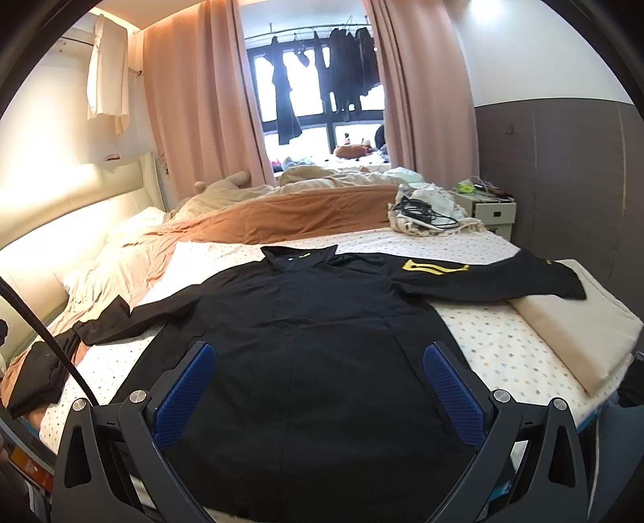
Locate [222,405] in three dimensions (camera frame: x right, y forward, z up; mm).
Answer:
(-129, 289, -183)

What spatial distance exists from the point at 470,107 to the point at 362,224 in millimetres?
1577

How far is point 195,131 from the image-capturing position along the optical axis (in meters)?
1.528

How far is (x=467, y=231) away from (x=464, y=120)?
1360mm

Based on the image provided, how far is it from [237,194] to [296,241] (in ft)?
2.303

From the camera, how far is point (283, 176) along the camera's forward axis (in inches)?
54.21

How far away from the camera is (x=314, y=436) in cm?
23.9

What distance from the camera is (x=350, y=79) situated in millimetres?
1793

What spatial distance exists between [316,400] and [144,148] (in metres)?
2.212

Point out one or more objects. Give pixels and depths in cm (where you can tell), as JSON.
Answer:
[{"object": "window", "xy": [318, 108]}, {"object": "brown blanket", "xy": [306, 217], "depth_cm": 102.3}]

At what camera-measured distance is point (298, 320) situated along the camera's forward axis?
46.8 centimetres

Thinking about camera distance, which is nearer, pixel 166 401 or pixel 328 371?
pixel 166 401

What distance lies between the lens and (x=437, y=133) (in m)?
1.488

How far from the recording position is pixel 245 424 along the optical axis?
0.262m

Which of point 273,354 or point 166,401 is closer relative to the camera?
point 166,401

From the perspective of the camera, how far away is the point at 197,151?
5.265ft

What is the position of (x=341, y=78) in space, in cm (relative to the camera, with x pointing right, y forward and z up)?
(22.8, 180.2, 180.7)

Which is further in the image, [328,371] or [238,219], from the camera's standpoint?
[238,219]
